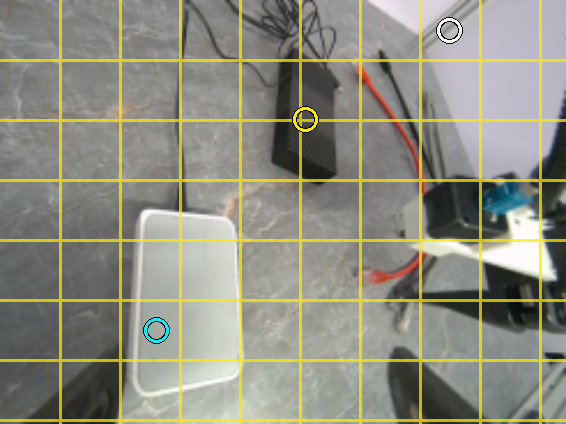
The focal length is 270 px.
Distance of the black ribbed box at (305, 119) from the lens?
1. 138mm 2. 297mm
2. 297mm
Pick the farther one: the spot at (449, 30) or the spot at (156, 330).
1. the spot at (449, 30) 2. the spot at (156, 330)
1. the spot at (449, 30)
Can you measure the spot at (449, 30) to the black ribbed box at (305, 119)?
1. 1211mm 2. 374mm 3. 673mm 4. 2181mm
3. 673mm
